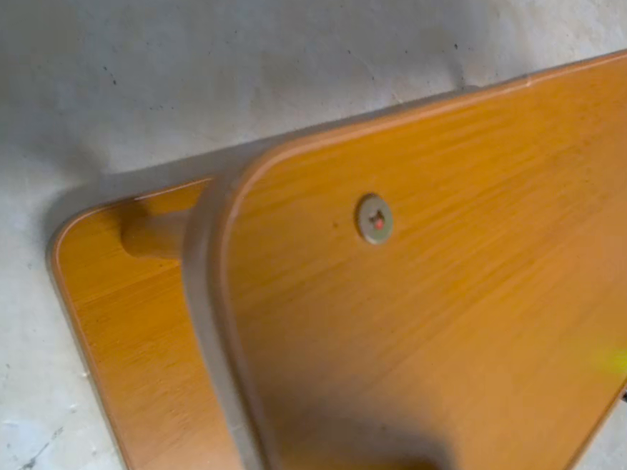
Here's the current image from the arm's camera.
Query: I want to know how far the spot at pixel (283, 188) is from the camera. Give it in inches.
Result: about 2.8 in
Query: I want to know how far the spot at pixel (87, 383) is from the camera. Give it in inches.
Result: about 7.6 in
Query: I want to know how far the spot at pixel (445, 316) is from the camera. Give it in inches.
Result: about 3.5 in
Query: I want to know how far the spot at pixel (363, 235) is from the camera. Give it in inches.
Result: about 3.1 in
